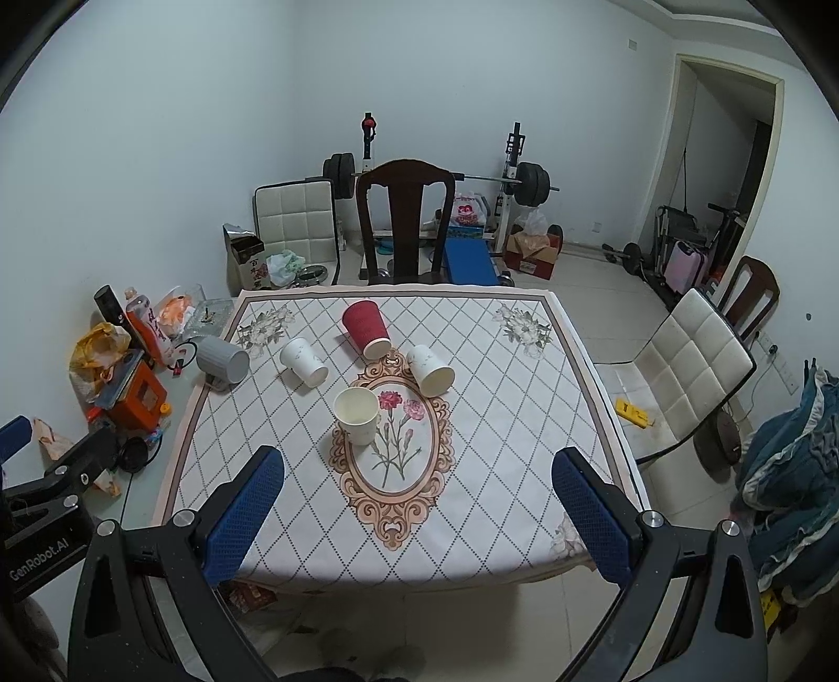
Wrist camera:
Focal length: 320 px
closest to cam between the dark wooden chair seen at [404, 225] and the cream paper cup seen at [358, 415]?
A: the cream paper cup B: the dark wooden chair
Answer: A
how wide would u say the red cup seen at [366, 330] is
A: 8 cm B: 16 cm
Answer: A
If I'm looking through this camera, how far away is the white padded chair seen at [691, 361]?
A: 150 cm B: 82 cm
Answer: B
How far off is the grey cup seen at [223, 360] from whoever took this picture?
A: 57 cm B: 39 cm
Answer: A
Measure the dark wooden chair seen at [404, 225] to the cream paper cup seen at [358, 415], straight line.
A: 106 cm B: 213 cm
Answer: A
